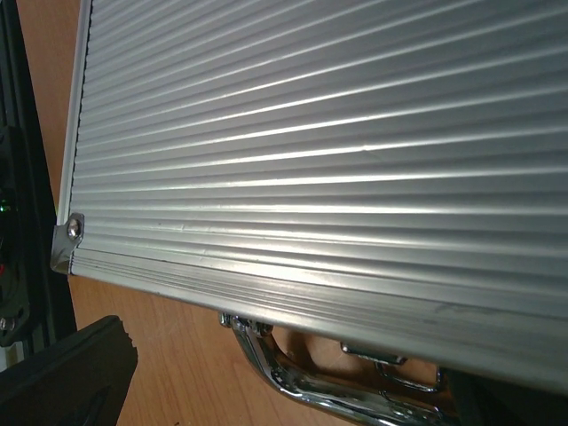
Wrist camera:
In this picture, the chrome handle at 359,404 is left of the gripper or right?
From what I can see, right.
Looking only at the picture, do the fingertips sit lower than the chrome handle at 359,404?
No.
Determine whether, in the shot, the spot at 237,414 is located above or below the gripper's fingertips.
The spot at 237,414 appears below the gripper's fingertips in the shot.
